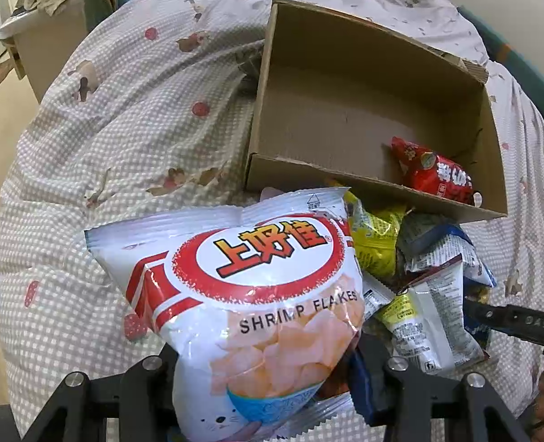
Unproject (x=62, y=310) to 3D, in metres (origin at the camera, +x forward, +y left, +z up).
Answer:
(0.151, 0.154, -0.062)

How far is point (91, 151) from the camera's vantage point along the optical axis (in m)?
0.253

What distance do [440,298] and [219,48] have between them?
0.425 m

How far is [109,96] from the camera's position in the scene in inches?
11.21

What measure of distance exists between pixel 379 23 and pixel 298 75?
21.45 inches

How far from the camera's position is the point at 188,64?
0.331 meters

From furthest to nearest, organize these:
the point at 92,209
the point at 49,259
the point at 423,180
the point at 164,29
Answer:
the point at 164,29 > the point at 423,180 > the point at 92,209 > the point at 49,259

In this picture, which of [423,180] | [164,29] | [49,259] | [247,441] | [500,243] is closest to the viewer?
[247,441]

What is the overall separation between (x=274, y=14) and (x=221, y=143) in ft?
0.487

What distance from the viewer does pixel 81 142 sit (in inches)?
10.03

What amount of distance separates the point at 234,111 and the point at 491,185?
0.318 metres

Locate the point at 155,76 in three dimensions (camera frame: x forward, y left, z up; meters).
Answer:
(0.308, 0.153, 0.194)

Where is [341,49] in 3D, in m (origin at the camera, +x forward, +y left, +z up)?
(0.267, -0.079, 0.200)

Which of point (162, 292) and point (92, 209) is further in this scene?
point (92, 209)

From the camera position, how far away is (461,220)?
0.864 ft

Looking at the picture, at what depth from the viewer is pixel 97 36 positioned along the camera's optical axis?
0.272m

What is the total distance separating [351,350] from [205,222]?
2.64 inches

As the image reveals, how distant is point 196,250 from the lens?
0.082 metres

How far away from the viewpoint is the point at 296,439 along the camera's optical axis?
15.9cm

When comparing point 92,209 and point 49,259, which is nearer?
point 49,259

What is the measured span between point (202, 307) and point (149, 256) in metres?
0.025

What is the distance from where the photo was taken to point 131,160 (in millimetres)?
252

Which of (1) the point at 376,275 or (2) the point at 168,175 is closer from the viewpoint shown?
(1) the point at 376,275
